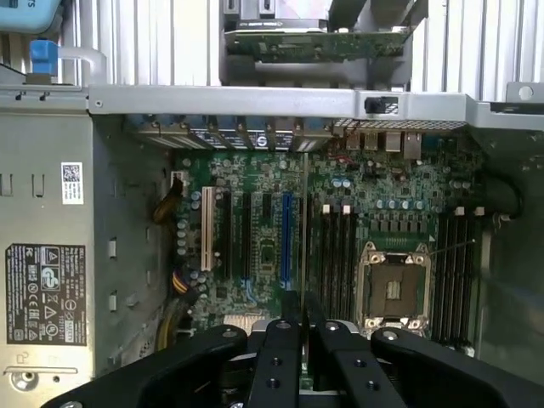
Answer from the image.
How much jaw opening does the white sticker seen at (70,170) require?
About 1.3 cm across.
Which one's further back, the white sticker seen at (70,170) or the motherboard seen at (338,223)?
It would be the motherboard.
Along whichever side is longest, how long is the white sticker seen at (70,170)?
My estimate is 2.6 cm.
